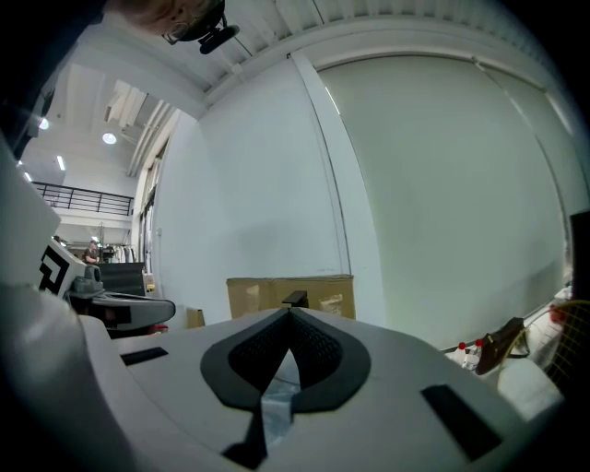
Question: I'd like the distance from the camera to the point at (319,245).
Answer: 20.1 inches

Question: Depth check: which is nearer the camera, the point at (194,133) or the point at (238,122)?
Answer: the point at (238,122)

Question: How far into the scene is the point at (397,247), counting from the camera?
Answer: 16.9 inches

Question: From this vantage point, how far off is the point at (230,208)?
Answer: 28.3 inches

